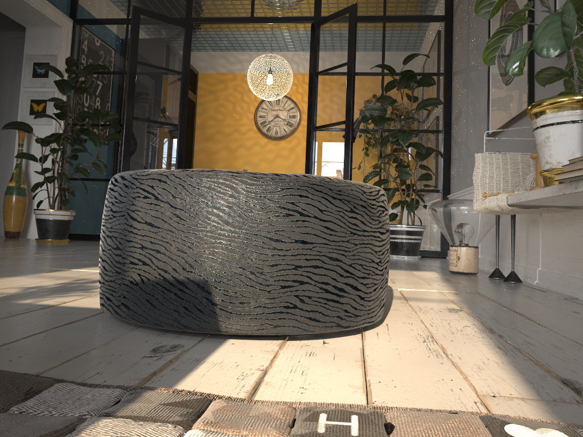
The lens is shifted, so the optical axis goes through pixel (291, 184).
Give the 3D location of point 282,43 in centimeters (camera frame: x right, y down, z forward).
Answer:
(-14, -211, 756)

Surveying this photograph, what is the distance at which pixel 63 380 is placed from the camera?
67cm

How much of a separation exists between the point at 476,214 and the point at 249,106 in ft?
18.2

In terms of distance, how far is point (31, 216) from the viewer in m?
5.16

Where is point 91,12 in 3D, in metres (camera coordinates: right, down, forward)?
(-2.17, -1.86, 5.46)

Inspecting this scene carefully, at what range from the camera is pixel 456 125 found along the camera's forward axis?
4.60 m

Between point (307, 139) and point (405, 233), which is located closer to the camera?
point (405, 233)

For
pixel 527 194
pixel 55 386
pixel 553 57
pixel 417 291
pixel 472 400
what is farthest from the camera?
pixel 553 57

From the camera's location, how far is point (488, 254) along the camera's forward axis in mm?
3369

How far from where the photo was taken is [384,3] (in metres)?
5.06

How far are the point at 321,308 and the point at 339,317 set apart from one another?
2.2 inches

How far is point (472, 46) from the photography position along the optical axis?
4.08 m

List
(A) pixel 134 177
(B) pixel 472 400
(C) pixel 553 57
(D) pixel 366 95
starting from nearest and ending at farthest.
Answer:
(B) pixel 472 400 → (A) pixel 134 177 → (C) pixel 553 57 → (D) pixel 366 95

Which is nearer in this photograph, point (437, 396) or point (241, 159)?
point (437, 396)

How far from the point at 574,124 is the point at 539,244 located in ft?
3.61

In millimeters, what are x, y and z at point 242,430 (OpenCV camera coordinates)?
(-50, 252, 515)

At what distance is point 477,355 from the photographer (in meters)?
0.97

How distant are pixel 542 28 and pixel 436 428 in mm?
1414

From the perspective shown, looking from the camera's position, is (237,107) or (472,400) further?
(237,107)

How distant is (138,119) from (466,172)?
10.0ft

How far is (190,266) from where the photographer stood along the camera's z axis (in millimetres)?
974

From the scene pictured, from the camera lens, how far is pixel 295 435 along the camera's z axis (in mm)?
508

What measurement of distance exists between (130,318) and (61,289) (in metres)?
0.68
